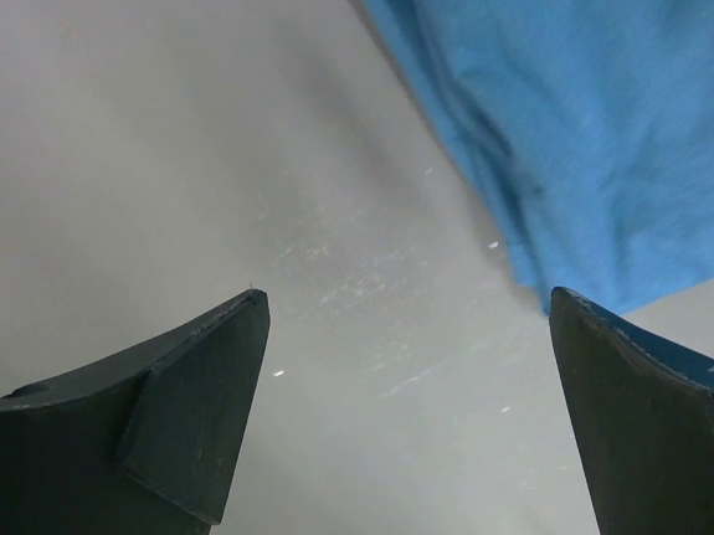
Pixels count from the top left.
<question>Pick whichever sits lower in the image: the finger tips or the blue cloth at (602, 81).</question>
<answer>The finger tips.</answer>
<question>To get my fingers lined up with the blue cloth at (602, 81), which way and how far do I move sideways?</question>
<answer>7.1cm right.</answer>
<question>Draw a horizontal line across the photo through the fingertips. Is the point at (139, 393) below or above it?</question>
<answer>Below.</answer>
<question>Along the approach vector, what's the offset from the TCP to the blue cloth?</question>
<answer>Approx. 7.6cm.</answer>
